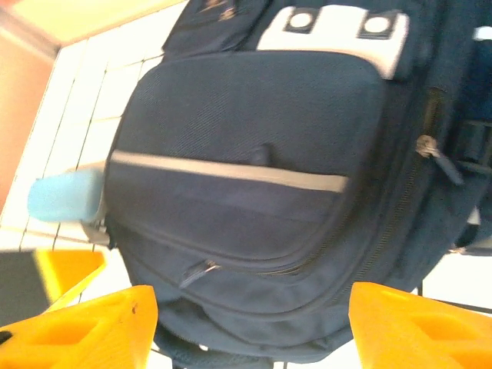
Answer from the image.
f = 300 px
The distance between the lens and the grey strip seen at x=321, y=182 is 177mm.
The lateral offset of the grey strip seen at x=321, y=182 from the gripper fingertips is 42mm right.
